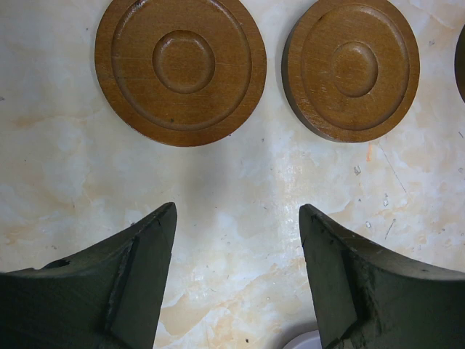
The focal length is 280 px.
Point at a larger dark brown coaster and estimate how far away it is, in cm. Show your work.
Position in the image: (182, 63)
Edges: (96, 73), (265, 73)
Span in pixels = 265 - 96 = 169 px
True span ≈ 10.8 cm
Depth = focal length · true span / span in pixels = 280 · 10.8 / 169 = 17.9 cm
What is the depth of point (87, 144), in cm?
18.5
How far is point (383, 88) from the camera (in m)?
0.215
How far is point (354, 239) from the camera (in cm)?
9.5
